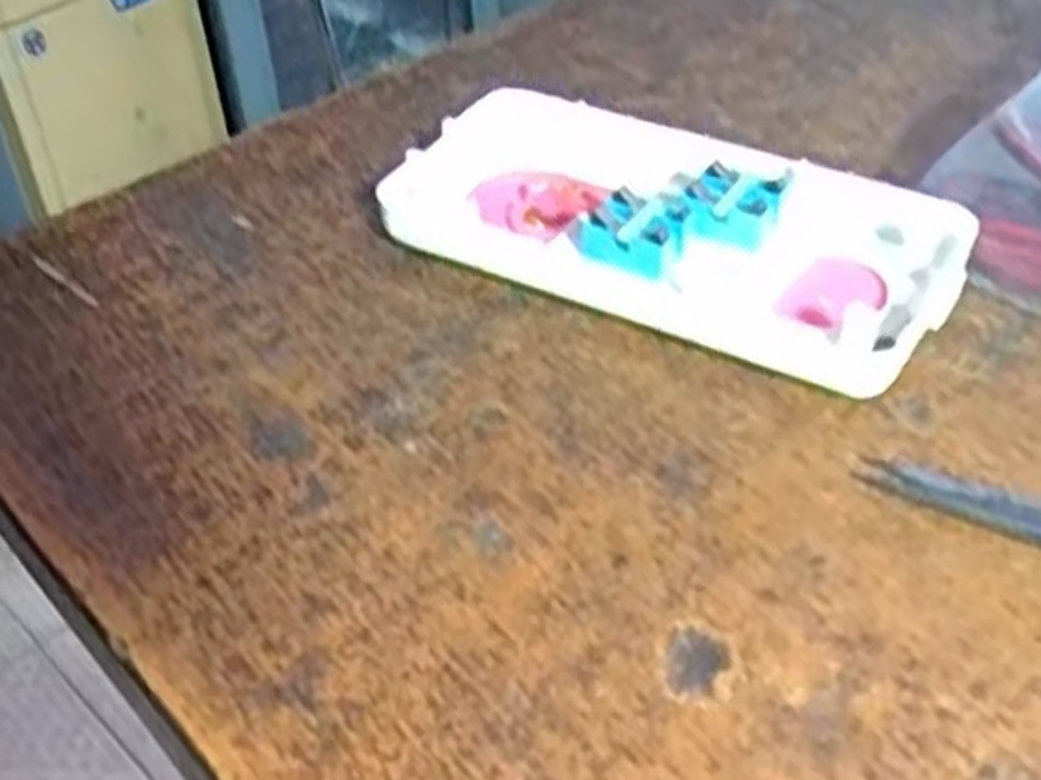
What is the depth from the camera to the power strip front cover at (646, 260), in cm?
29.7
